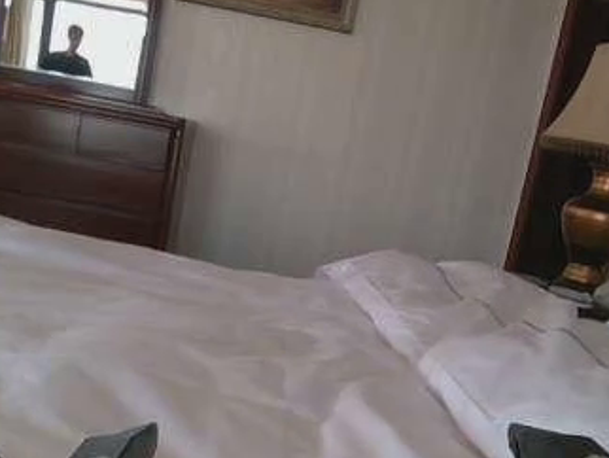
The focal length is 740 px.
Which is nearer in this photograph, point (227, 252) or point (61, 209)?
point (61, 209)

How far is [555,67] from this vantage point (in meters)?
3.42

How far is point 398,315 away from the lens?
1.15 m

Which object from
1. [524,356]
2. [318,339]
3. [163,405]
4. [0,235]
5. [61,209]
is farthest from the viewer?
[61,209]

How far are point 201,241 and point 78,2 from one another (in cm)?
118.0

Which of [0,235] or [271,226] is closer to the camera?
[0,235]

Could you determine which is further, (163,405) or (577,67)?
(577,67)

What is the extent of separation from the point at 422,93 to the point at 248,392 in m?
2.90

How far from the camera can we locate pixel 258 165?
11.358 feet

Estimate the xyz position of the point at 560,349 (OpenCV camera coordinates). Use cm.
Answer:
(29.7, 14.0, 85.5)

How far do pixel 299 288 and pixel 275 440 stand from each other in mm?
744

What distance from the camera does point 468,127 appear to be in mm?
3503

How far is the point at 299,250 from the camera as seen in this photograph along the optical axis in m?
3.52

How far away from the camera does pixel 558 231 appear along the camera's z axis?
3.38 metres

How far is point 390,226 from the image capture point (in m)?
3.54

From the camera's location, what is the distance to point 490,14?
344.4cm

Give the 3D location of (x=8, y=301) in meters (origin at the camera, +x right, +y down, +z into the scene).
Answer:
(-0.362, 0.089, 0.899)

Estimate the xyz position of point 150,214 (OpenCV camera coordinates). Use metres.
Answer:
(-0.616, -0.055, 2.971)

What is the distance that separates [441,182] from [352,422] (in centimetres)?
290.9

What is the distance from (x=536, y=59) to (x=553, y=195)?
2.114 ft

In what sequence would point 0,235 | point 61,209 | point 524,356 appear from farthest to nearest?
point 61,209, point 0,235, point 524,356

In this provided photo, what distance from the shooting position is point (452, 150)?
11.522ft

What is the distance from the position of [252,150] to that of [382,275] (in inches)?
83.26
